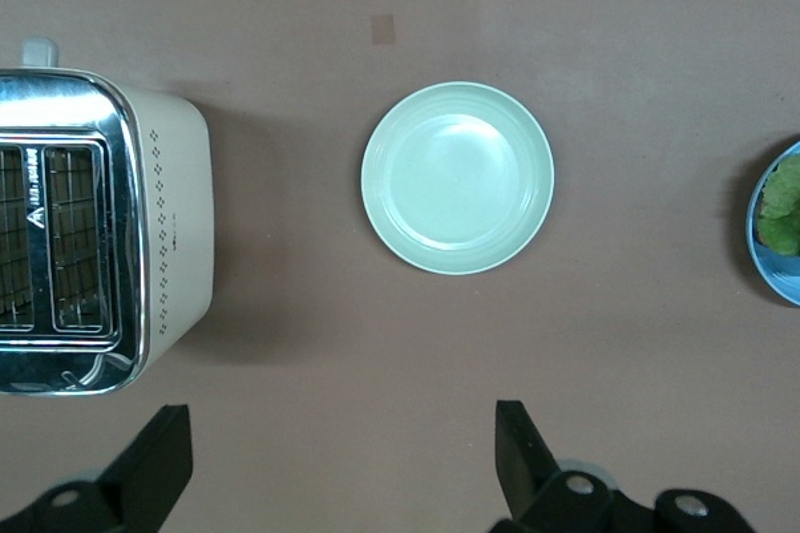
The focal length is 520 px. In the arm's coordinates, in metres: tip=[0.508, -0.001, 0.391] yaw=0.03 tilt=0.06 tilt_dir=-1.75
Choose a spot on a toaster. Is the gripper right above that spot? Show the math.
Toaster: pixel (80, 188)
Spot straight below the gripper: (373, 228)
Gap right in the image ≈ -0.228 m
Gap up in the image ≈ 0.057 m
Image right, in the arm's axes = (cos(yaw), sin(yaw)) = (cos(0.03), sin(0.03)) = (1.000, 0.030)
Image up, in the arm's axes = (-sin(yaw), cos(yaw)) = (-0.030, 1.000)
Move = gap right × image right + gap up × image up = -0.228 × (1.000, 0.030) + 0.057 × (-0.030, 1.000) = (-0.230, 0.050) m
Target = tip + move = (0.508, -0.001) + (-0.230, 0.050) = (0.278, 0.049) m
Distance to move = √((-0.230)² + 0.050²) = 0.235 m
Lined up (within 0.02 m)? 0.235 ≥ 0.02, so no
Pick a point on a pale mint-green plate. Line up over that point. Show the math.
Pale mint-green plate: pixel (459, 170)
Spot straight below the gripper: (373, 228)
Gap right in the image ≈ 0.092 m
Gap up in the image ≈ 0.056 m
Image right, in the arm's axes = (cos(yaw), sin(yaw)) = (cos(0.03), sin(0.03)) = (1.000, 0.030)
Image up, in the arm's axes = (-sin(yaw), cos(yaw)) = (-0.030, 1.000)
Move = gap right × image right + gap up × image up = 0.092 × (1.000, 0.030) + 0.056 × (-0.030, 1.000) = (0.090, 0.059) m
Target = tip + move = (0.508, -0.001) + (0.090, 0.059) = (0.598, 0.058) m
Distance to move = √(0.090² + 0.059²) = 0.108 m
Lined up before the move (within 0.02 m)? 0.108 ≥ 0.02, so no
